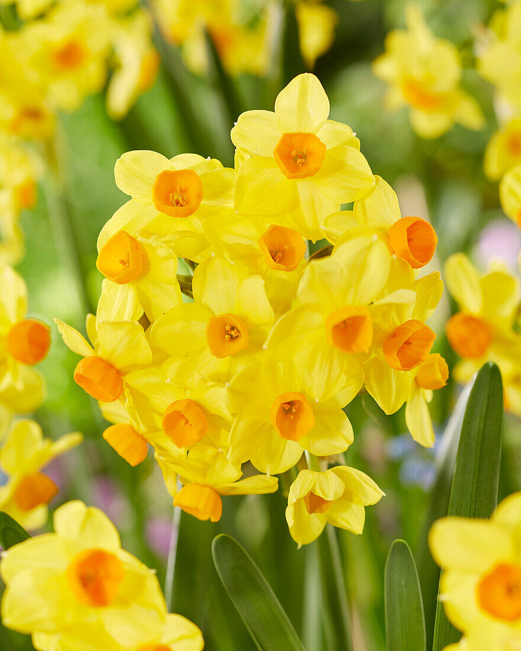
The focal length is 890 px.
- Which one is more distant from the lens: the flower bunch seen at 261,314 or the green leaf seen at 439,509?
- the green leaf
- Can you estimate how wide the flower center seen at 96,577 actually is?
- Just about 1.3 cm.
- How far is the flower center seen at 96,577 from where the picture was taken?
- 21.0 cm from the camera.
- Would you mind estimating how wide the flower bunch seen at 261,314 is?
- Somewhere near 9.1 cm.
- Please give distance of the flower bunch seen at 261,314 from the flower center seen at 96,577.
- Roughly 7.3 cm.
